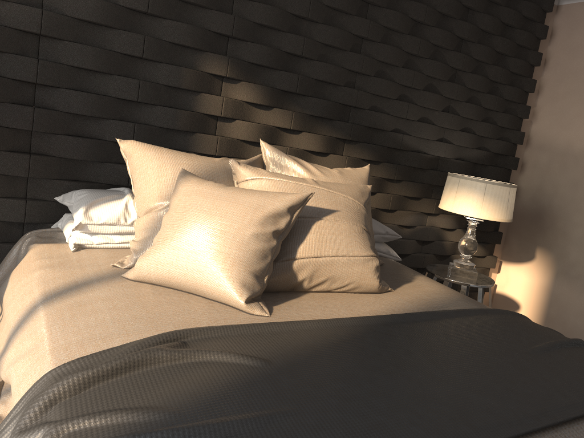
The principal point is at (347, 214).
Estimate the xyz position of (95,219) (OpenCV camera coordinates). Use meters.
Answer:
(-0.96, 0.02, 1.90)

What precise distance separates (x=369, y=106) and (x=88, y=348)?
2.21m

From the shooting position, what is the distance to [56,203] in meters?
2.24

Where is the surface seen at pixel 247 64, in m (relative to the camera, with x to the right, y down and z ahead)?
(-0.51, -0.77, 2.58)

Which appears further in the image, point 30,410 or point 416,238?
point 416,238

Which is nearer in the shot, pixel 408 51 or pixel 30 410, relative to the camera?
pixel 30 410

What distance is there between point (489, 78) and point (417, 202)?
103cm

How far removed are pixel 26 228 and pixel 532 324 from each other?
2183 millimetres

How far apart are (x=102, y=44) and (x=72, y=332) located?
1.44 meters

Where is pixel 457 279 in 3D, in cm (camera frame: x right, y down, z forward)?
(68, 40, 309)

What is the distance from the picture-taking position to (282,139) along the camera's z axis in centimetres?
280

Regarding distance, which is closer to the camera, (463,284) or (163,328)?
(163,328)

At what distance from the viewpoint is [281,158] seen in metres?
2.24

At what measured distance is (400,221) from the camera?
3.37m

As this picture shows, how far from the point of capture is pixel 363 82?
3006mm

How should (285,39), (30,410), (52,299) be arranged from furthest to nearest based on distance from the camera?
(285,39) → (52,299) → (30,410)

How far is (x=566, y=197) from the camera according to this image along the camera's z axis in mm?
3725

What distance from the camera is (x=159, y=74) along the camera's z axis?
7.76ft

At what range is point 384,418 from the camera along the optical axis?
3.48 feet

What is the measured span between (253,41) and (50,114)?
1010 millimetres

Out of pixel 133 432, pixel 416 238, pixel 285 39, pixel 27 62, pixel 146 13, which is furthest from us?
pixel 416 238

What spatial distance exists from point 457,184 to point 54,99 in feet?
7.03

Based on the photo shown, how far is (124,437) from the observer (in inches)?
34.3
